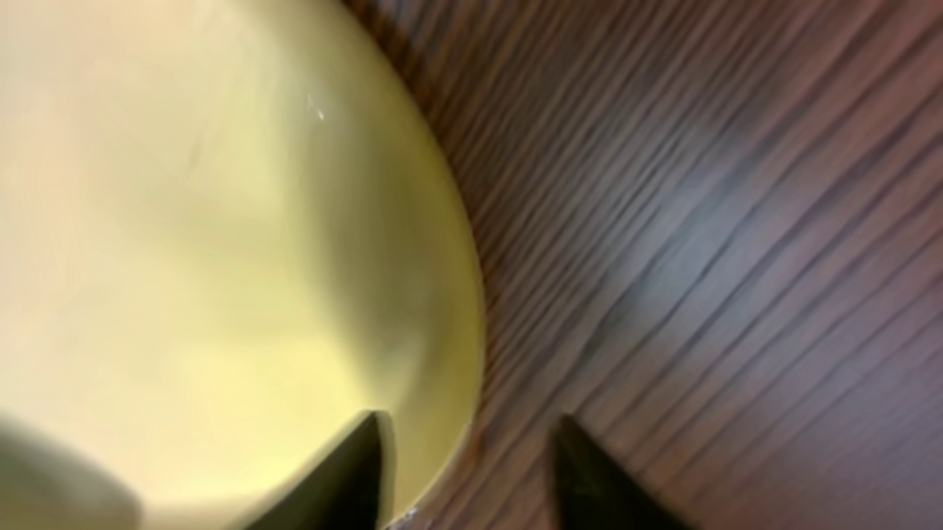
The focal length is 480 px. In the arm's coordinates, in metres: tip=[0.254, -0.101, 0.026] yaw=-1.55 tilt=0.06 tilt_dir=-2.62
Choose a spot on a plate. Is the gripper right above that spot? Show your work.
Plate: pixel (221, 221)
Where the gripper would land: (463, 337)
Offset right in the image ≈ -0.056 m
Offset up in the image ≈ 0.032 m
Image right, in the arm's axes = (cos(yaw), sin(yaw)) = (cos(-1.55), sin(-1.55)) = (0.021, -1.000)
Image up, in the arm's axes = (-sin(yaw), cos(yaw)) = (1.000, 0.021)
Move = offset right * image right + offset up * image up = -0.056 * (0.021, -1.000) + 0.032 * (1.000, 0.021) = (0.031, 0.057) m
New position = tip + move = (0.254, -0.101) + (0.031, 0.057) = (0.285, -0.044) m
Length of the move = sqrt(0.031^2 + 0.057^2) = 0.065 m
Lined up (within 0.02 m)? 0.065 >= 0.02, so no
